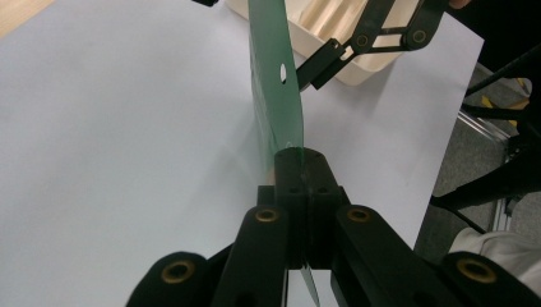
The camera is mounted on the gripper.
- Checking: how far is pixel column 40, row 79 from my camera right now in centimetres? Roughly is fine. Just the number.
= 28
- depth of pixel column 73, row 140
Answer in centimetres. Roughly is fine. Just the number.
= 27
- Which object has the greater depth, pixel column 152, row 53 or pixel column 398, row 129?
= pixel column 398, row 129
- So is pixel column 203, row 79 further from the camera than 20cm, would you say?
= yes
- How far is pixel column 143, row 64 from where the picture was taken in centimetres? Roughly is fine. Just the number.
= 31
